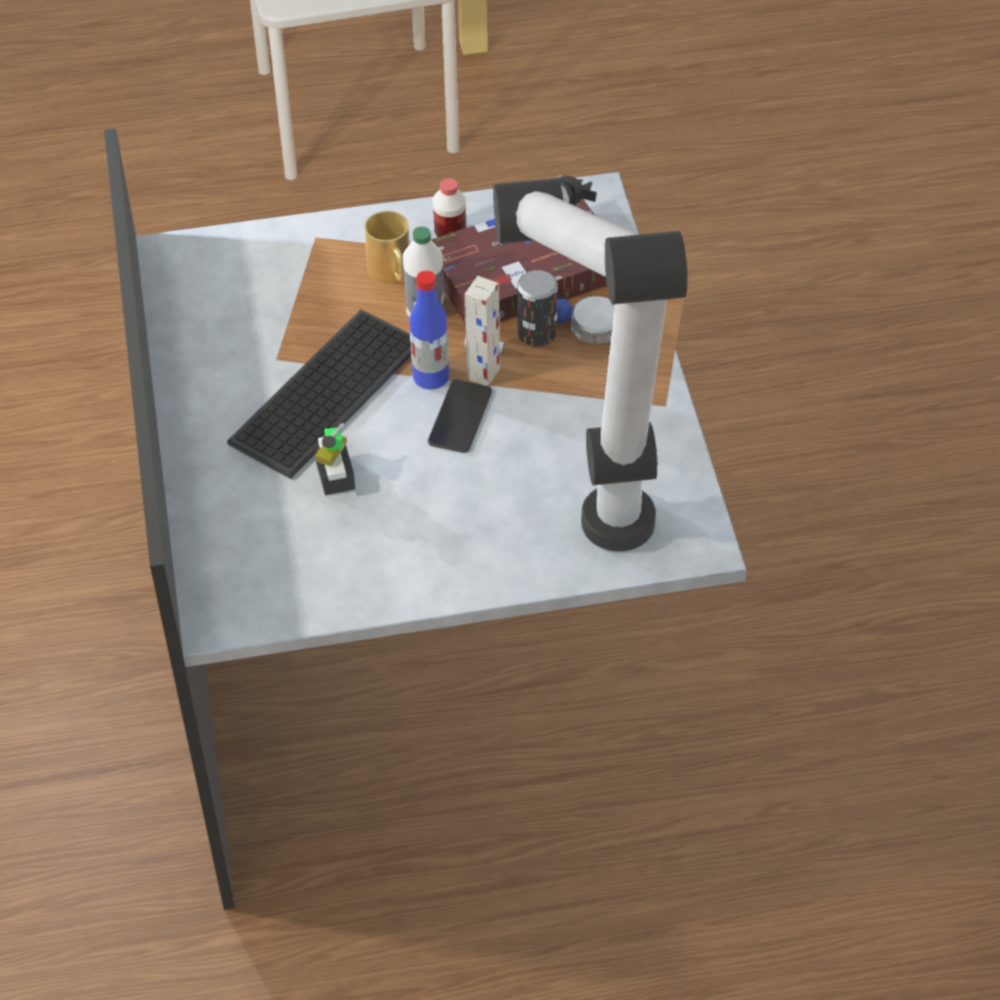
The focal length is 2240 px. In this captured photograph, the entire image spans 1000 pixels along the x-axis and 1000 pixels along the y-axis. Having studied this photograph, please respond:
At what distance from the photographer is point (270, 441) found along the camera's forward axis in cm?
359.8

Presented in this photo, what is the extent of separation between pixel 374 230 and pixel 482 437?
460 millimetres

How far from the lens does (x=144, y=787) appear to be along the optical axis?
4079 mm

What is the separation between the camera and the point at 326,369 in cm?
369.7

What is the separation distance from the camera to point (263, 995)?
381.2cm

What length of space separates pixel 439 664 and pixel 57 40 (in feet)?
6.874

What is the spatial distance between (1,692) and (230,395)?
35.51 inches

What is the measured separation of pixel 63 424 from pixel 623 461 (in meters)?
1.715

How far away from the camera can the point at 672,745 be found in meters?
4.125

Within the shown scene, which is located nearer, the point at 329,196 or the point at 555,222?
the point at 555,222

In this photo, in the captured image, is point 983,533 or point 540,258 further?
point 983,533

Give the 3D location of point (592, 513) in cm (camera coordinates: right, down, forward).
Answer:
(14.4, 2.1, 347.3)

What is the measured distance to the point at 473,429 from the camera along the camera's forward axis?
362.2 centimetres

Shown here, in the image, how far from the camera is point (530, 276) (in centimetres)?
368.1

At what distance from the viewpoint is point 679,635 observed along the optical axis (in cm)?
428.3

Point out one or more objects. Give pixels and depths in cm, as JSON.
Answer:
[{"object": "ball", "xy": [563, 310], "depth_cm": 375.3}]

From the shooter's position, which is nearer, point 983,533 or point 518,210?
point 518,210

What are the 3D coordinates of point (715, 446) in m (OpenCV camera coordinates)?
(0.442, -0.110, 4.586)
